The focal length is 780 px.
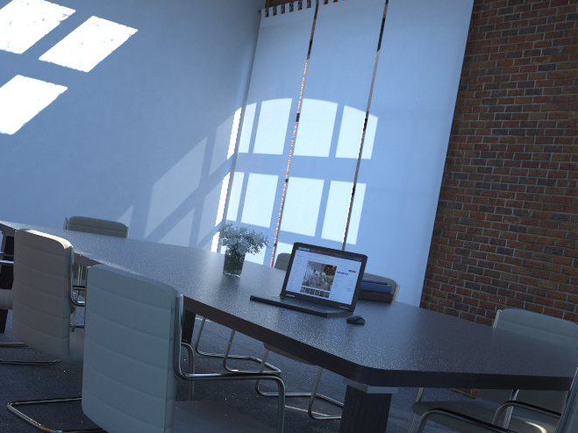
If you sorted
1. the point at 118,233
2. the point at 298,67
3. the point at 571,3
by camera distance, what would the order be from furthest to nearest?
the point at 298,67, the point at 118,233, the point at 571,3

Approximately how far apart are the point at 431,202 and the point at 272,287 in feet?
10.1

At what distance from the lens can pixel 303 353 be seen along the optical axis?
2441mm

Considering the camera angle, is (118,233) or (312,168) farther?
(312,168)

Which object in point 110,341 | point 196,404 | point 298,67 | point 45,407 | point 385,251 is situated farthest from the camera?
point 298,67

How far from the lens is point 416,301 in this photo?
22.7 feet

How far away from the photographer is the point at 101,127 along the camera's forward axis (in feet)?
30.0

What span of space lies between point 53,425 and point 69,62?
5869mm

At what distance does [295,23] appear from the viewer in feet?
30.6

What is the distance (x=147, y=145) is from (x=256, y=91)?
152 centimetres

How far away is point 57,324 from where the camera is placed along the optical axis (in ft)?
12.0

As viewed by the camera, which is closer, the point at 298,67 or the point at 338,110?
the point at 338,110

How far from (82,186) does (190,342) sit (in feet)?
10.3

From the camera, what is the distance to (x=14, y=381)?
4540 mm

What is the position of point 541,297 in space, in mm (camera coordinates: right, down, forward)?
(1948, 625, 5877)

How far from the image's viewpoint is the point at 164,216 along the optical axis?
9654 mm

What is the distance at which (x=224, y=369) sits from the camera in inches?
231

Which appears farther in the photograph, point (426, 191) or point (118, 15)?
point (118, 15)

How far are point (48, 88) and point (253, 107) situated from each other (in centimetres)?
244

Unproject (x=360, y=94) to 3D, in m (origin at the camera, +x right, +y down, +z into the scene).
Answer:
(0.74, -1.27, 8.06)

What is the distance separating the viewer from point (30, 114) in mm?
8693

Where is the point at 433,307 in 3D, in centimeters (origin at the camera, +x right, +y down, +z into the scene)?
(129, 81, 682)

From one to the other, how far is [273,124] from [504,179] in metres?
3.70
